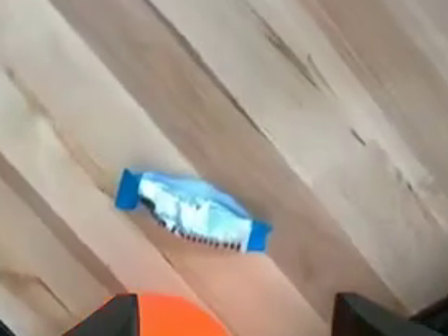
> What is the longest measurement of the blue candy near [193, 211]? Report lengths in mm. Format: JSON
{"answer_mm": 93}
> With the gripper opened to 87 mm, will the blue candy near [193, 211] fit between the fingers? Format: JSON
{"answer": true}
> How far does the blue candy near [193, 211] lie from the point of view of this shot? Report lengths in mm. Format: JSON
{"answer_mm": 301}
